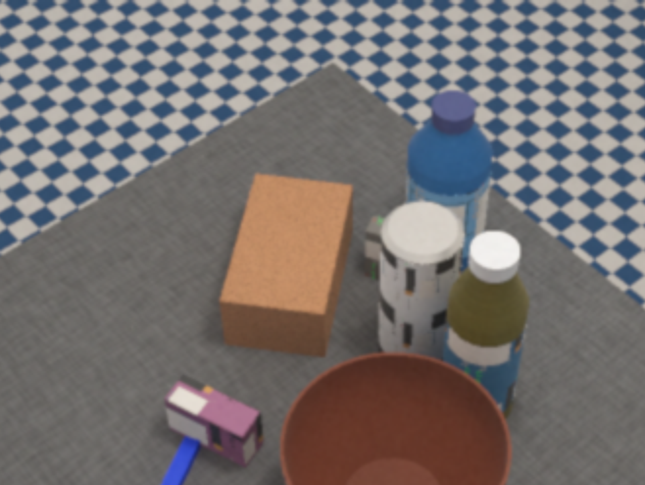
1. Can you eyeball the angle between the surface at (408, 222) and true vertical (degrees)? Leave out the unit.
90
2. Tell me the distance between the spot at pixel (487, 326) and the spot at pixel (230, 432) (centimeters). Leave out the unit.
18
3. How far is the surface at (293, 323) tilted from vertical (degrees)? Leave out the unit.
0
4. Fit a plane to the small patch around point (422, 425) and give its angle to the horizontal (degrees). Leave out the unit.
51
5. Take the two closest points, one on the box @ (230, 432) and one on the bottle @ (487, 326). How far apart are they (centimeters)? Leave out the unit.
13
